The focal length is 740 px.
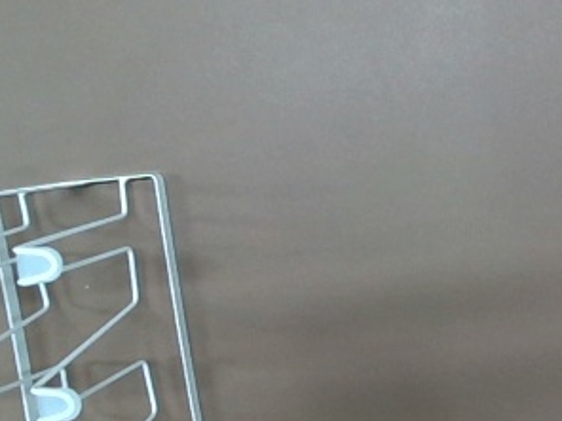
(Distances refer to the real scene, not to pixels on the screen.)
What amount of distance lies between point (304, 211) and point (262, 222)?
33 millimetres

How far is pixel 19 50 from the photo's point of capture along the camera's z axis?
0.582 metres

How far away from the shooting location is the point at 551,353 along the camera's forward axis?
52.5cm

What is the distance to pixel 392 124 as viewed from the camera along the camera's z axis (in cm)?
53.1

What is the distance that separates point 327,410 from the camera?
1.856 feet

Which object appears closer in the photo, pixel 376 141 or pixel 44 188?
pixel 376 141

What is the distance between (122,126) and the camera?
57.3cm

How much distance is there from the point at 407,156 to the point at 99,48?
0.238 meters

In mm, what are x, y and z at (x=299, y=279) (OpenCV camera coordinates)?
(15, 52, 558)

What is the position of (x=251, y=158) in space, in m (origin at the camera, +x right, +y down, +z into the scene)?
(-0.020, -0.038, 0.555)

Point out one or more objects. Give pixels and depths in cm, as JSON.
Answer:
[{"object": "rack", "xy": [90, 329], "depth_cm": 59.8}]

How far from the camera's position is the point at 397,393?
553mm

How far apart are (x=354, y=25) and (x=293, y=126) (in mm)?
85

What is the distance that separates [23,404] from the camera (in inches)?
24.16

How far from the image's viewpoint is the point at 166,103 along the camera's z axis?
0.564 m

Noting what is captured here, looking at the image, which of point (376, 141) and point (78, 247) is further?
point (78, 247)

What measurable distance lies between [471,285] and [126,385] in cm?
27.8
